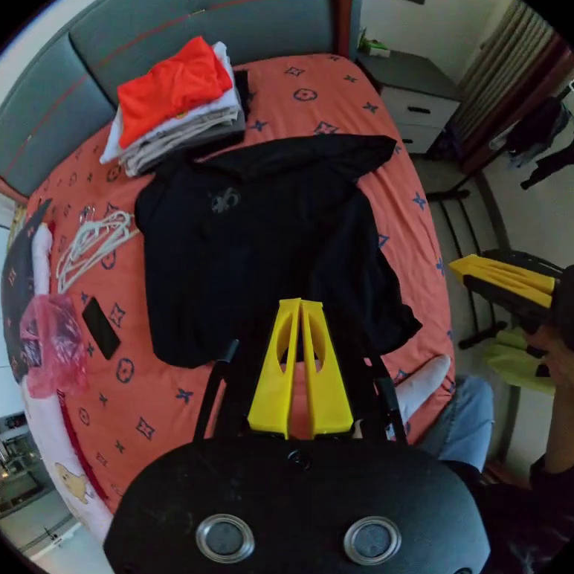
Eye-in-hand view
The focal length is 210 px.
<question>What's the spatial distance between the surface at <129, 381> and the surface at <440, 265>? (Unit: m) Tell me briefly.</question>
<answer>Approximately 0.847 meters.</answer>
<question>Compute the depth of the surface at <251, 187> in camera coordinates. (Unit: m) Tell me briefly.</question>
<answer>Estimated at 0.466 meters.</answer>
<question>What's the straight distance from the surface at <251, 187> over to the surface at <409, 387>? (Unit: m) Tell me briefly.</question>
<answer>Close to 0.575 meters.</answer>
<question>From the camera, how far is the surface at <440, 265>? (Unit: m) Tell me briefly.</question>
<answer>I'd estimate 0.416 meters.</answer>
